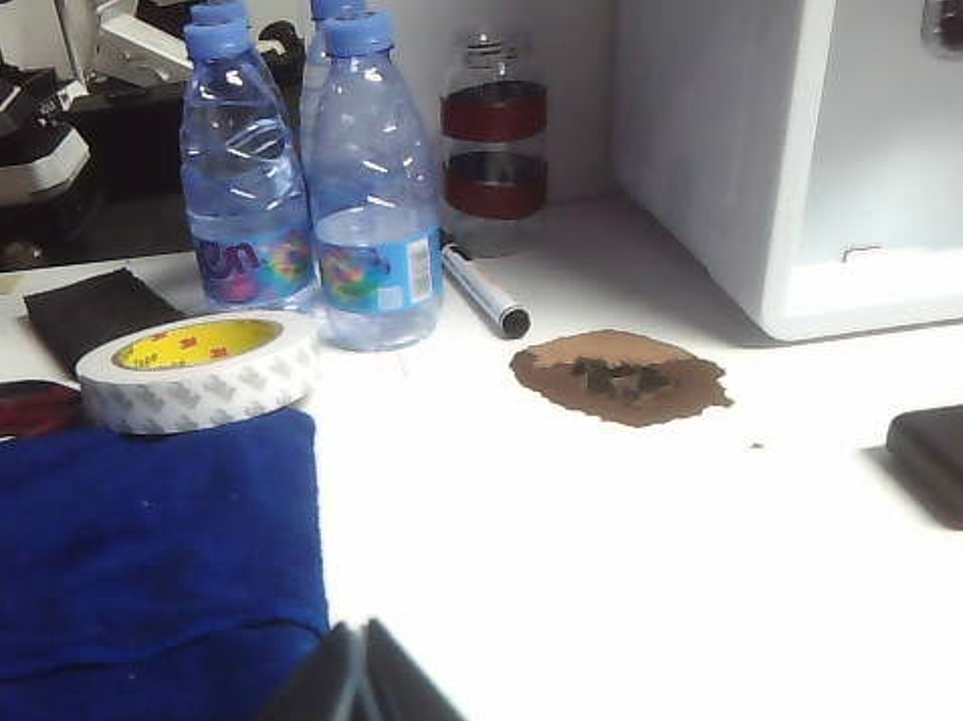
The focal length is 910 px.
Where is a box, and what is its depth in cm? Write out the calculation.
Position in the image: (941, 457)
Edge pixels: (934, 408), (934, 513)
Size in the image = 513 - 408 = 105 px
Actual size ~ 4.2 cm
Depth = focal length * actual size / size in the image = 910 * 4.2 / 105 = 36.4 cm
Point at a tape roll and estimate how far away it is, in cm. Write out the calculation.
Position in the image: (198, 370)
Edge pixels: (82, 399), (317, 347)
Size in the image = sqrt((317 - 82)**2 + (399 - 347)**2) = 241 px
Actual size ~ 11.3 cm
Depth = focal length * actual size / size in the image = 910 * 11.3 / 241 = 42.7 cm
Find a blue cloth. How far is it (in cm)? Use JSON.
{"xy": [17, 623], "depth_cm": 32.5}
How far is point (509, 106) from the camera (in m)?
0.552
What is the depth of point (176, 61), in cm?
358.5
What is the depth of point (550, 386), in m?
0.446
